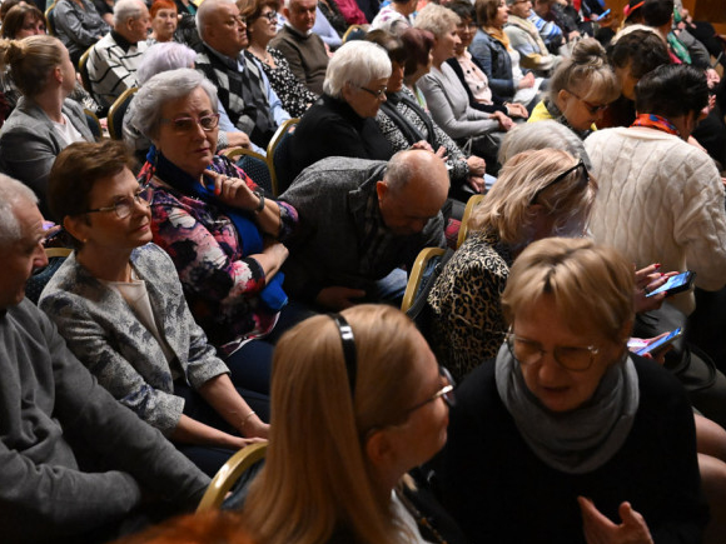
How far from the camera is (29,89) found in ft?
10.1

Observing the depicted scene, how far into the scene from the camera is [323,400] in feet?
3.82

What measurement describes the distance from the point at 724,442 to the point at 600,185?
972 mm

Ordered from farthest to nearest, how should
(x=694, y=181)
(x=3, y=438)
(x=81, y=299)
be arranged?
1. (x=694, y=181)
2. (x=81, y=299)
3. (x=3, y=438)

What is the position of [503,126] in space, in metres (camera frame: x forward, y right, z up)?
(4.52, 0.80, 0.83)

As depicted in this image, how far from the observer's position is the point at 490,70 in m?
5.22

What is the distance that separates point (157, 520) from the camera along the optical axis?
1.77m

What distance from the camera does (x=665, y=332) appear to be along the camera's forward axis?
2.39m

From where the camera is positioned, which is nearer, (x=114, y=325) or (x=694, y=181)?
(x=114, y=325)

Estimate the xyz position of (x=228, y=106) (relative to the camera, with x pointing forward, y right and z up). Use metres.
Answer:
(4.00, -0.69, 0.84)

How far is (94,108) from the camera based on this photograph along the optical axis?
15.2 ft

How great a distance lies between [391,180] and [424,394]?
1235 millimetres

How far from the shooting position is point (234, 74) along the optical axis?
4.01m

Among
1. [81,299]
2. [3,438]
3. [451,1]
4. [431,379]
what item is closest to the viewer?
[431,379]

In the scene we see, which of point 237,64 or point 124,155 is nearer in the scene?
point 124,155

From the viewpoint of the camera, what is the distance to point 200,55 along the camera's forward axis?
3973 millimetres

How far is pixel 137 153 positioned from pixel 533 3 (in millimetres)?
5188

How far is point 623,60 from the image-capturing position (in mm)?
3617

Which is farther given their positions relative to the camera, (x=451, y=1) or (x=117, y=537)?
(x=451, y=1)

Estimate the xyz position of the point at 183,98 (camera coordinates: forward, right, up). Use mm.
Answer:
(2312, -531, 514)

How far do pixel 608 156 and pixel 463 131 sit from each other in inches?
63.9

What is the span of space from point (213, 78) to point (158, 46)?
64 centimetres

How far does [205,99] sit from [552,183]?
1063 millimetres
